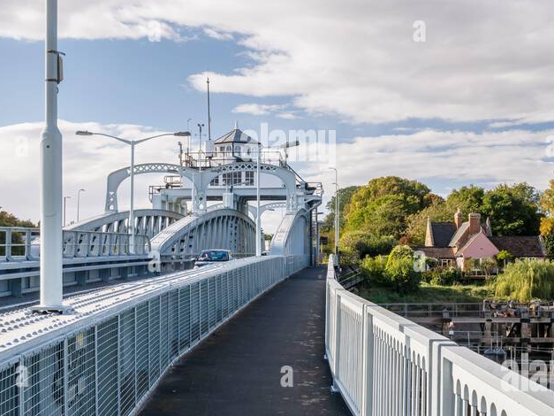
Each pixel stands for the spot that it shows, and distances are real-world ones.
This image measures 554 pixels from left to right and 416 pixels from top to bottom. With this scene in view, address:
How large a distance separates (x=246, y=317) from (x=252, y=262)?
231 inches

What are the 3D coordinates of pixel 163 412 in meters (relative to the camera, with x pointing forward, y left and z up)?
(8.31, 1.28, -2.30)

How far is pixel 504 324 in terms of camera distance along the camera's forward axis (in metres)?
43.0

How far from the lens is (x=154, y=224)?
215 ft

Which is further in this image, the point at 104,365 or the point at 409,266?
the point at 409,266

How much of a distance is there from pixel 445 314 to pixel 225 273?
1140 inches

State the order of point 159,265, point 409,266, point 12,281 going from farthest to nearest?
point 409,266 > point 159,265 > point 12,281

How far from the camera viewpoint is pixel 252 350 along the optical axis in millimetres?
12837

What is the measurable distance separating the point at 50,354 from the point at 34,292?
16.8m

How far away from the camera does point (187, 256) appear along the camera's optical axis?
42.8 metres

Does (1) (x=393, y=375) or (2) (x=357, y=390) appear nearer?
(1) (x=393, y=375)

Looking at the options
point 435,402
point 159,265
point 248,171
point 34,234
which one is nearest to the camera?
point 435,402

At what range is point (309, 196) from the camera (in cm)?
6939

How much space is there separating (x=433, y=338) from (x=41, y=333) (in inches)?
107

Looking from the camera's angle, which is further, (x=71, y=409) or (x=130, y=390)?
(x=130, y=390)

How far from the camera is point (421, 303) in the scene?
50078 mm

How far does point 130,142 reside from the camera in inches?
1426

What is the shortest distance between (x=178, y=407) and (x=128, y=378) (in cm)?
73

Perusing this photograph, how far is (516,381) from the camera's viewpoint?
118 inches

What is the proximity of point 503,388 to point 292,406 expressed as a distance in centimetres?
588

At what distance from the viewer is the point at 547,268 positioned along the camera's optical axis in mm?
55708

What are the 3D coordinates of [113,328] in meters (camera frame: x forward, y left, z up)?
(7.40, 1.64, -1.21)

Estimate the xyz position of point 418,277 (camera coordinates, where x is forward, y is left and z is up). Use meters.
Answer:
(57.38, -11.14, -5.46)
